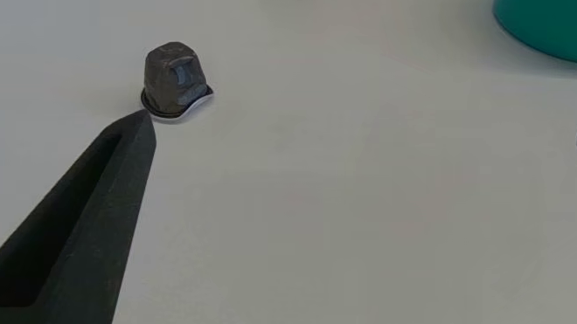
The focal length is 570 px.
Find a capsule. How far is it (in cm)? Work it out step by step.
Position in the image: (176, 79)
Opposite edges: (155, 47), (183, 114)
Size in the image = sqrt((183 - 155)^2 + (114 - 47)^2) = 73 px
Physical size: about 3.5 cm
Distance from the camera = focal length * physical size / size in the image = 570 * 3.5 / 73 = 27.3 cm
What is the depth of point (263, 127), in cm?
27.9
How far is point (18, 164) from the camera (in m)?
0.251
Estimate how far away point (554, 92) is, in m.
0.316
